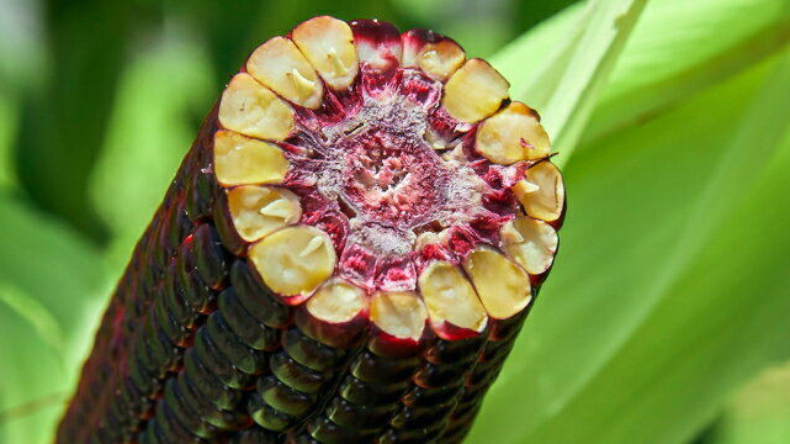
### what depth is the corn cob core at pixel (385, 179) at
20.8 centimetres

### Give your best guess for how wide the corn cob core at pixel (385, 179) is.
4.4 centimetres

